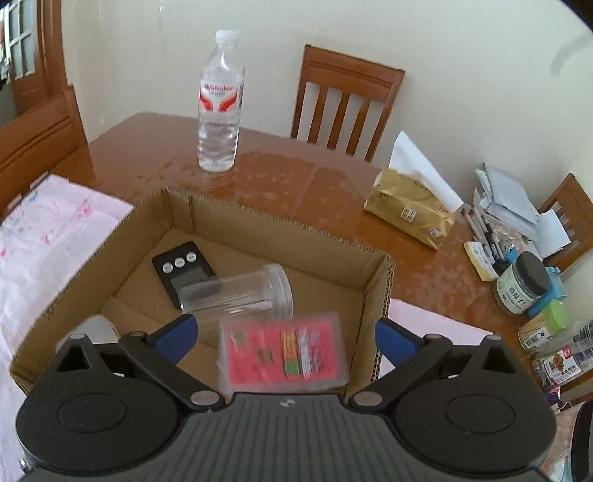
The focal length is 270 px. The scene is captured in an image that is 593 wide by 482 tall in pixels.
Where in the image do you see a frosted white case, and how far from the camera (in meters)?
[92,330], 0.173 meters

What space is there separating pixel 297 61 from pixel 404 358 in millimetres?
1141

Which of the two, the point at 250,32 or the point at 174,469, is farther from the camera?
the point at 250,32

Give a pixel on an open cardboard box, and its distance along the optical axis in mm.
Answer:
(259,219), 265 mm

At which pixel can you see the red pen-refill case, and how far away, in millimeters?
(283, 356), 216 millimeters

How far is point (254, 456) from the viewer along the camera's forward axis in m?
0.039

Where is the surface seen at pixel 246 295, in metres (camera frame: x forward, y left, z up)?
(0.219, 0.032, -0.033)

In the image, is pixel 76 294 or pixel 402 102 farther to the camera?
pixel 402 102

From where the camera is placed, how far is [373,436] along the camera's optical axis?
4.3cm

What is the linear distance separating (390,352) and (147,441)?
0.104 metres

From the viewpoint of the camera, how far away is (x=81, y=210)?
0.318 metres

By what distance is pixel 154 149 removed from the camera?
0.442 m

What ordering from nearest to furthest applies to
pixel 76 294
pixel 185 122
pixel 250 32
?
pixel 76 294 < pixel 185 122 < pixel 250 32

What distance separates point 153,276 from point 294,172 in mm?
282

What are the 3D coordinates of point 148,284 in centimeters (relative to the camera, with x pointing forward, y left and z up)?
(25.7, 14.2, -3.1)

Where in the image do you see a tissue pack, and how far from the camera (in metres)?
(408, 215), 0.361 metres

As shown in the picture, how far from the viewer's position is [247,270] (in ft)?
0.951

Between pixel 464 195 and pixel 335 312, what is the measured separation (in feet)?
3.848

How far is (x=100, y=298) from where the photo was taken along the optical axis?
0.220 meters

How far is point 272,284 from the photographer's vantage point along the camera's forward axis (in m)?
0.221

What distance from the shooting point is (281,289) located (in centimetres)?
21.9

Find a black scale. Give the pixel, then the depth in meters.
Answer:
(181, 267), 0.264 meters

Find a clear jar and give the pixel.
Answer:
(237,293)
